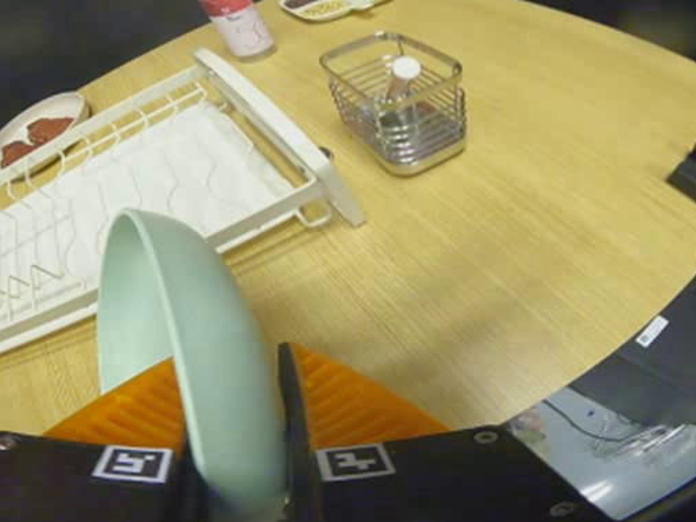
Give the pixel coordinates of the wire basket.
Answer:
[397, 101]

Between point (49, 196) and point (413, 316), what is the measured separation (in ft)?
1.370

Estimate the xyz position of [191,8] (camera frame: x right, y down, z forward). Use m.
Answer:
(-0.253, -0.504, 0.638)

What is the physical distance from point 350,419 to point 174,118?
47.4 centimetres

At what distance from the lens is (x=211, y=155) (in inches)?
16.34

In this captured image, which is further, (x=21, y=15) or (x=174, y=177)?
(x=21, y=15)

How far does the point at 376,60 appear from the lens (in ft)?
1.410

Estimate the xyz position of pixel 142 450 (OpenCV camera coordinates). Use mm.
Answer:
(-37, 45, 75)

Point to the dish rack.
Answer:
(111, 206)

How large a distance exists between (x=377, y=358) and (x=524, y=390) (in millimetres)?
94

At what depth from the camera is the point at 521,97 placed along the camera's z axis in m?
0.409

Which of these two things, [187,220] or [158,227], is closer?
[158,227]

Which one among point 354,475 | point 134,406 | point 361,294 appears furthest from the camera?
point 361,294

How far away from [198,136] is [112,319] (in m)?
0.295

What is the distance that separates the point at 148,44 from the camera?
0.654 m

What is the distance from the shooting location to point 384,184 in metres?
0.366

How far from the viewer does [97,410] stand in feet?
0.302

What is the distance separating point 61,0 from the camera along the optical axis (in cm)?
50.5

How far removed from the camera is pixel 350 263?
12.69 inches
